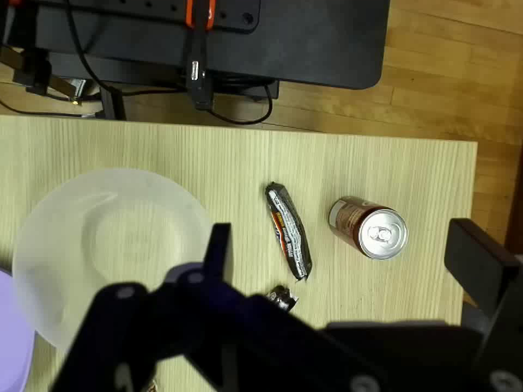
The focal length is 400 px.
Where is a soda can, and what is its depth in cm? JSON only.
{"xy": [366, 224], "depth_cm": 41.0}
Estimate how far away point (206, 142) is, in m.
0.476
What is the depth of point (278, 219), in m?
0.475
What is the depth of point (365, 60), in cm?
45.8
